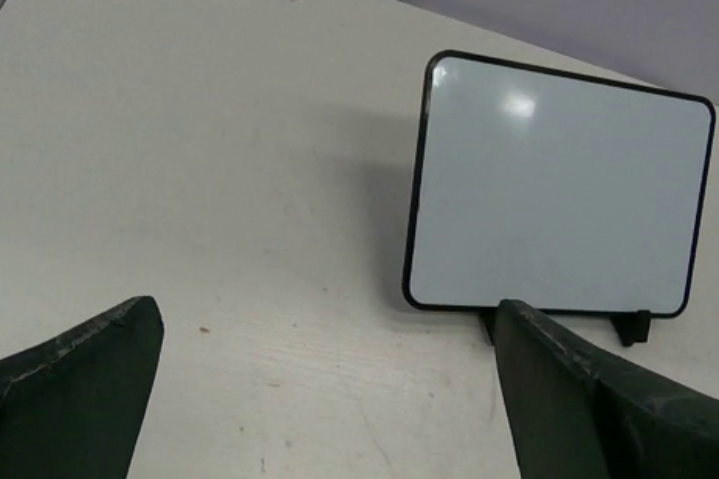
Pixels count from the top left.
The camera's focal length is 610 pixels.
**Question:** I'm aiming for the whiteboard at 560,183: left or right from here?
**Answer:** right

**Question:** How far from the camera would you say the whiteboard at 560,183 is? Give it in inches.
**Answer:** 20.7

